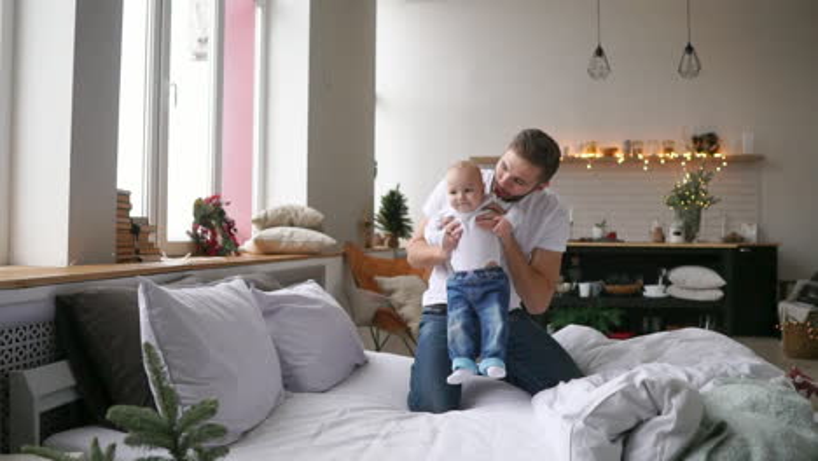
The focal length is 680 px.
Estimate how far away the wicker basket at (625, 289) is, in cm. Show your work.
Edge pixels: (604, 290), (642, 289)
Actual size ≈ 37.5 cm
Size in the image = sqrt((642 - 604)^2 + (290 - 289)^2) = 38 px
Distance = focal length * actual size / size in the image = 680 * 37.5 / 38 = 671.1 cm
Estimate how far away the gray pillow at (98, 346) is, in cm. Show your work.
Edge pixels: (85, 289), (106, 424)
Actual size ≈ 35.1 cm
Size in the image = sqrt((106 - 85)^2 + (424 - 289)^2) = 137 px
Distance = focal length * actual size / size in the image = 680 * 35.1 / 137 = 174.2 cm
